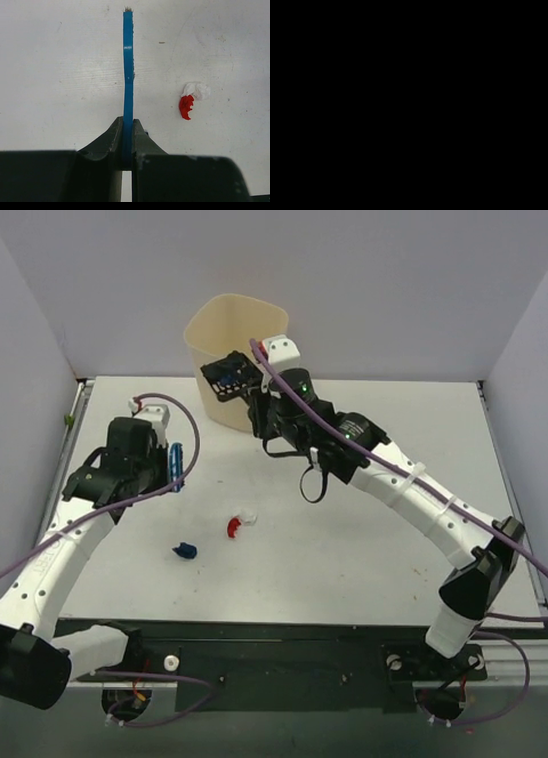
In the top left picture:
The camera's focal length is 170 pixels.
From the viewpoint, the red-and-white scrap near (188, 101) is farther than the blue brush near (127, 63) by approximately 18.6 cm.
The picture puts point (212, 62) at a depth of 34.1 cm.
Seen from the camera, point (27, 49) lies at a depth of 32.2 cm.
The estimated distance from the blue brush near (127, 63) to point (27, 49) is 28.4 cm.
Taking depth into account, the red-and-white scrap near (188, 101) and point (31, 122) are 31.8 cm apart.
